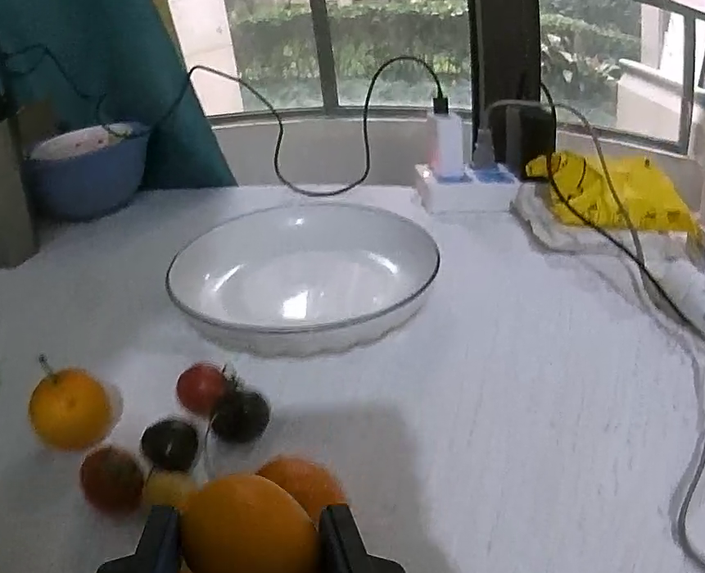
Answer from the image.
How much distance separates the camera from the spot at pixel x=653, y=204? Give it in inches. Approximately 14.3 in.
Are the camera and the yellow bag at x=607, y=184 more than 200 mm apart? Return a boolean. True
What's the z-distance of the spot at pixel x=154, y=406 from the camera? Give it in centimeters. Approximately 24.6 cm.
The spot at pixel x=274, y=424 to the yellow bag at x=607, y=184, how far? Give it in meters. Approximately 0.312 m.
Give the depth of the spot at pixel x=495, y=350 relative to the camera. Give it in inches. Approximately 11.0 in.
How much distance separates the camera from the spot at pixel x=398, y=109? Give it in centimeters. Approximately 195.0 cm.
